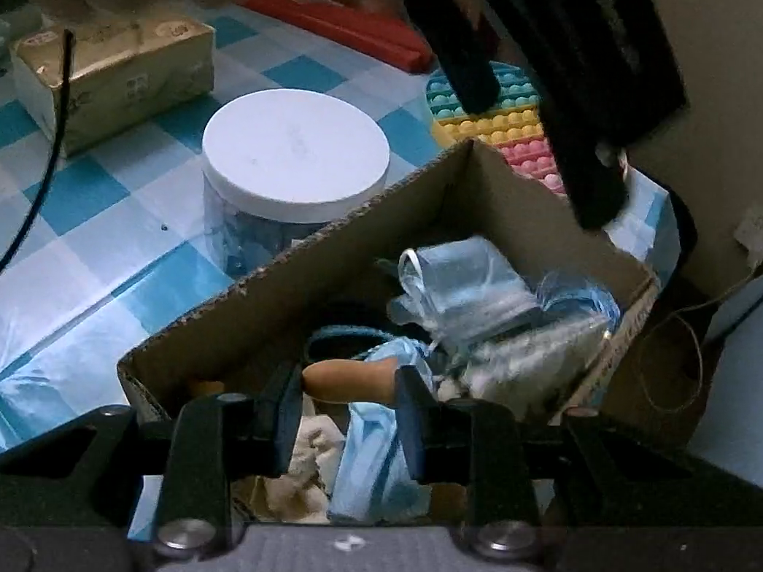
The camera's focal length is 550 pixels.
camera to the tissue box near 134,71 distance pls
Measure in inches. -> 13.3
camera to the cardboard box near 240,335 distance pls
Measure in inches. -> 9.4
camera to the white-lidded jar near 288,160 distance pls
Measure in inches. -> 10.5
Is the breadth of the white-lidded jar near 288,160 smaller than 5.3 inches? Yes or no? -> Yes.
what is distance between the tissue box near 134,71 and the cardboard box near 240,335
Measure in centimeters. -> 21.3
